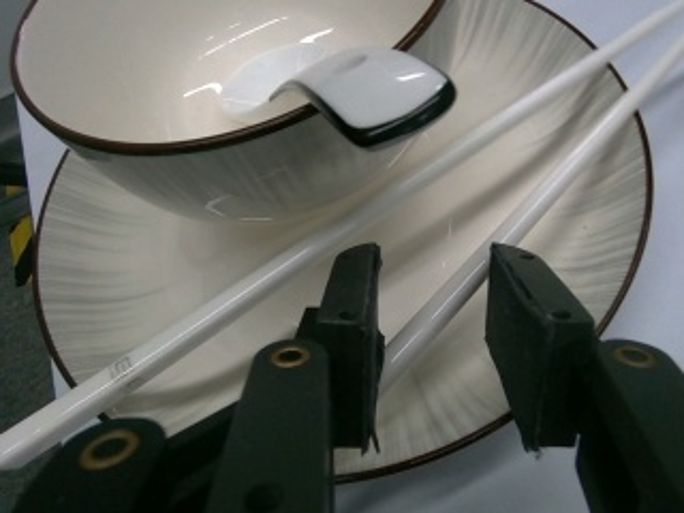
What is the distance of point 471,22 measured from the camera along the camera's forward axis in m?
0.166

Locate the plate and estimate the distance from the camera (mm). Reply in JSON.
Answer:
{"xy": [573, 201], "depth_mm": 132}

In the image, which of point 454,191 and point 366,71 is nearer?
point 366,71

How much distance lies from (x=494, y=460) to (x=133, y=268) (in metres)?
0.128

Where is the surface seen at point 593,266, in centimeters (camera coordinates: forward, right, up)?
(11.4, 6.5, -0.2)

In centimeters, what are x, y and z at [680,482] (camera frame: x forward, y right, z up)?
(4.3, 3.4, -2.2)

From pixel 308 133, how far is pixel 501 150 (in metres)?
0.087

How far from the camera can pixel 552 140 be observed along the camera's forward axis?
5.72 inches

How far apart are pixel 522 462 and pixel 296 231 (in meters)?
0.098

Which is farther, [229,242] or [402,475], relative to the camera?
[229,242]

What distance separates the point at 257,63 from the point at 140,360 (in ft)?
0.355

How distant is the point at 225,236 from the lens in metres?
0.166

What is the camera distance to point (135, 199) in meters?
0.175

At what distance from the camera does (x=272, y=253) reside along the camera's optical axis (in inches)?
6.22

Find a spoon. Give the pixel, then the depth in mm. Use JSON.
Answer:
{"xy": [370, 90], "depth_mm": 69}

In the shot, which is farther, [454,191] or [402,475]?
[454,191]

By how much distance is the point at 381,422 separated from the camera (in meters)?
0.113

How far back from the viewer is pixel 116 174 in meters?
0.109

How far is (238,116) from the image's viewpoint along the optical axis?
15.9 cm
